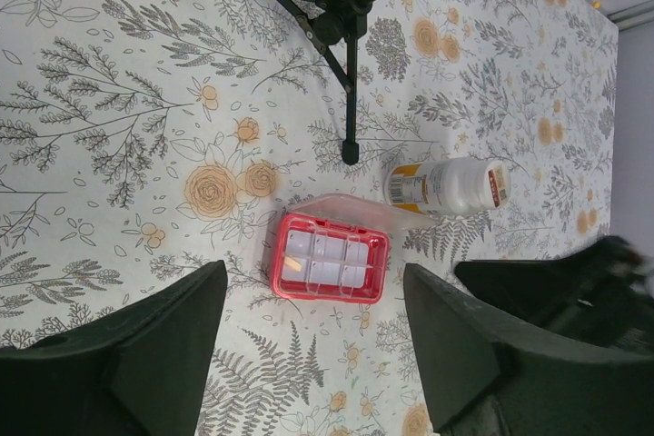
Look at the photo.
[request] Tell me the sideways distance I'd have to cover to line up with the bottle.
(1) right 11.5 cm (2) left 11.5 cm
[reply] 1
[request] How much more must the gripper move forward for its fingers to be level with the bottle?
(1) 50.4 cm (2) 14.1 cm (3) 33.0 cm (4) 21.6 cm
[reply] 2
